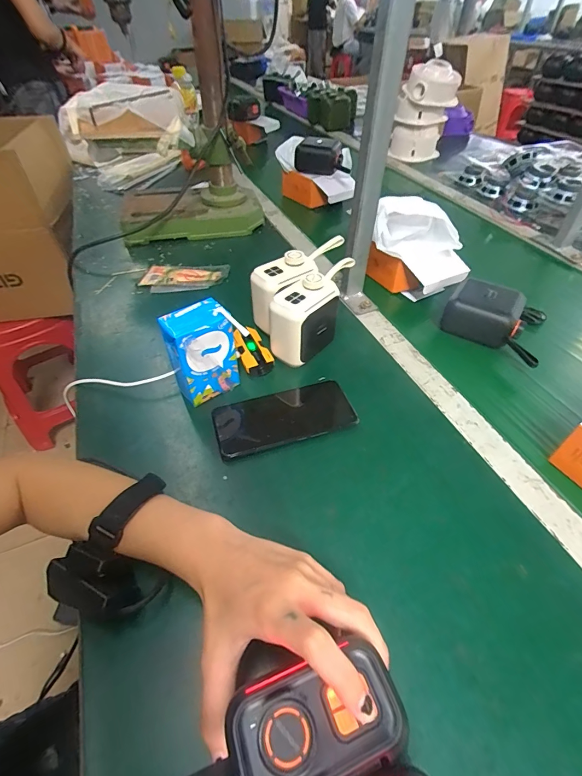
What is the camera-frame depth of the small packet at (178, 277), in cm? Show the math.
Edge pixels: (141, 277), (226, 277)
True span across the line of sight: about 14.6 cm
Span in the image = 226 - 141 = 85 px
Focal length: about 370 px
Distance = focal length * true span / span in the image = 370 * 14.6 / 85 = 63.6 cm
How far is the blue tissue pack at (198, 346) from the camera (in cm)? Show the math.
Edge pixels: (188, 306), (218, 396)
True span across the line of sight: about 10.8 cm
Span in the image = sqrt((218 - 188)^2 + (396 - 306)^2) = 95 px
Distance = focal length * true span / span in the image = 370 * 10.8 / 95 = 42.1 cm
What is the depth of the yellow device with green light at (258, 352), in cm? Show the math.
Edge pixels: (236, 329), (262, 375)
True span across the line of sight: about 7.0 cm
Span in the image = sqrt((262 - 236)^2 + (375 - 329)^2) = 53 px
Distance = focal length * true span / span in the image = 370 * 7.0 / 53 = 48.9 cm
